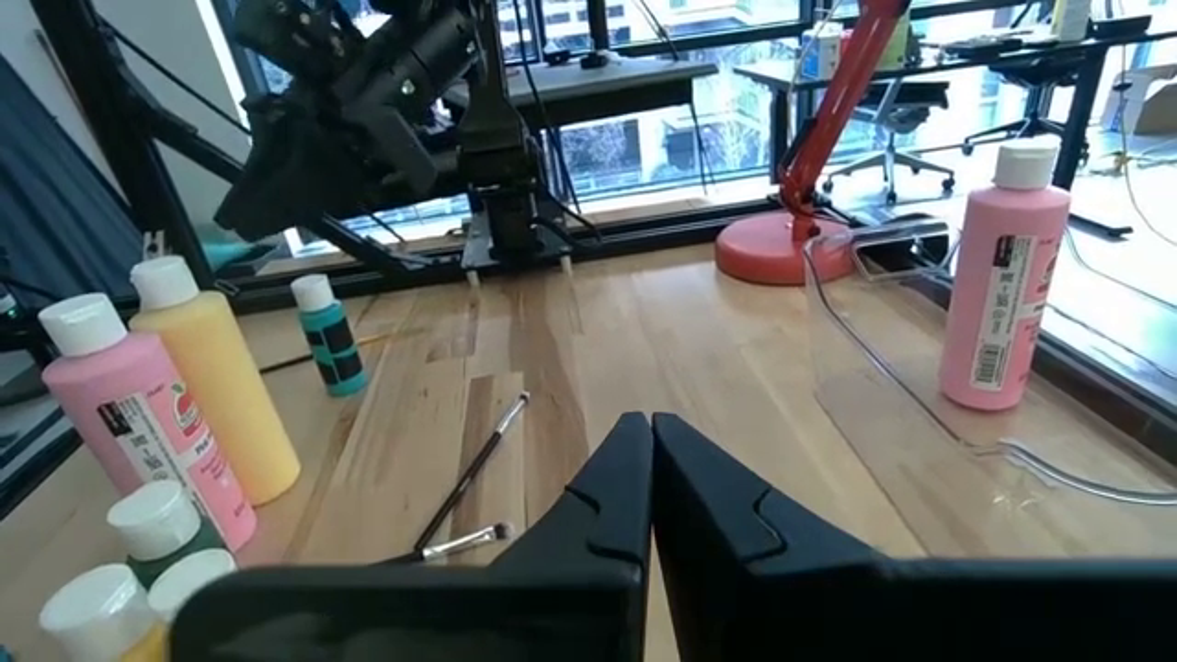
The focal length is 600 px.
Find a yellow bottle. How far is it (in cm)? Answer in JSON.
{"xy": [186, 313], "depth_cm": 33.2}
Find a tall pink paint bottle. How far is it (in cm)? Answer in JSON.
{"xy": [1016, 214], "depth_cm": 32.4}
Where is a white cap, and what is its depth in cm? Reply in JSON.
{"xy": [83, 324], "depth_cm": 28.2}
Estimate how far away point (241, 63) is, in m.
3.059
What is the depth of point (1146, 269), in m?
2.228
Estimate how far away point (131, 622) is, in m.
0.210
